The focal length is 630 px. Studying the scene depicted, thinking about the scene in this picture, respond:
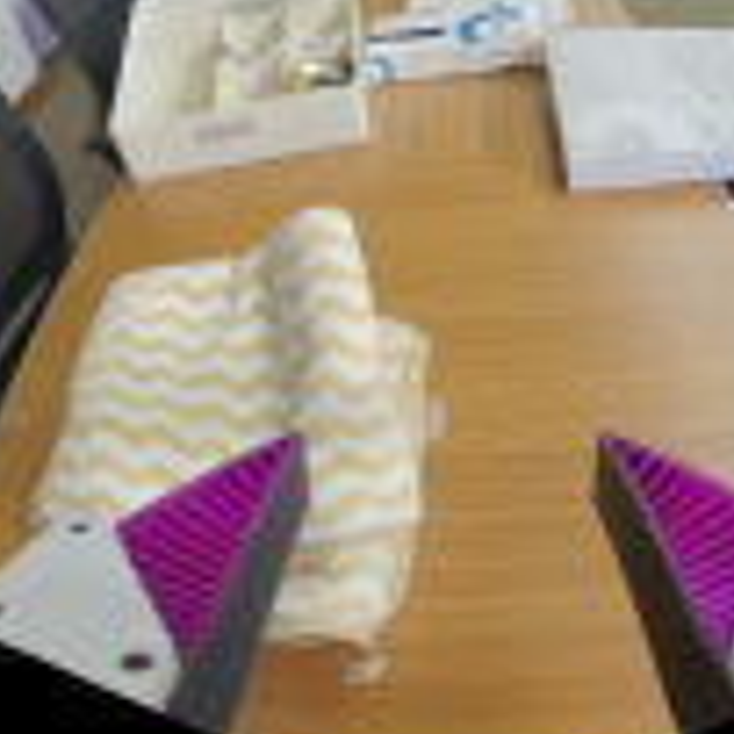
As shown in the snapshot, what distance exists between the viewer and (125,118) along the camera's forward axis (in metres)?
0.49

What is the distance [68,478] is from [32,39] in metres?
3.11

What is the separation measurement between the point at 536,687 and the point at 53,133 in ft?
9.23

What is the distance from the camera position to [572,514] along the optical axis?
0.27m

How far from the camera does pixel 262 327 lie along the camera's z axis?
28.6cm

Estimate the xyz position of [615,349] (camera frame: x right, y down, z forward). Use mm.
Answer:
(130, -6, 318)

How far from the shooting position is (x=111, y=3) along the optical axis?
109.3 cm

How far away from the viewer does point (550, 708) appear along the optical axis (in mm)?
224

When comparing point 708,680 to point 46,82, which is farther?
point 46,82

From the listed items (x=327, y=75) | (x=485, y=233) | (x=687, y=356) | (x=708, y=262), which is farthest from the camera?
(x=327, y=75)

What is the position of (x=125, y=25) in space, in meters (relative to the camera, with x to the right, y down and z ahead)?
(-0.544, -0.685, 1.133)

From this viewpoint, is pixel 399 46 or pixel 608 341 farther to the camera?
pixel 399 46

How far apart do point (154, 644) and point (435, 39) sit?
542mm

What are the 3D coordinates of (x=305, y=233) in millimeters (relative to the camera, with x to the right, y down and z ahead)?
(-27, -57, 272)

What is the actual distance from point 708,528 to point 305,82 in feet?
1.45

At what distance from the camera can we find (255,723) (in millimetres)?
244

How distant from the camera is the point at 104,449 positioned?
9.63 inches

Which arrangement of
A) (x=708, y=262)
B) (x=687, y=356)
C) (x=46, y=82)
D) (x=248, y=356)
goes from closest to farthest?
(x=248, y=356) < (x=687, y=356) < (x=708, y=262) < (x=46, y=82)

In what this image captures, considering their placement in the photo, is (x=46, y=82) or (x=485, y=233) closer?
(x=485, y=233)

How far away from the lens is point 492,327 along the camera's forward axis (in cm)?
34.6

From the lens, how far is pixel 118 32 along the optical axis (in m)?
1.11

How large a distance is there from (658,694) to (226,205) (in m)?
0.42

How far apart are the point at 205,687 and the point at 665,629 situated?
7.6 centimetres
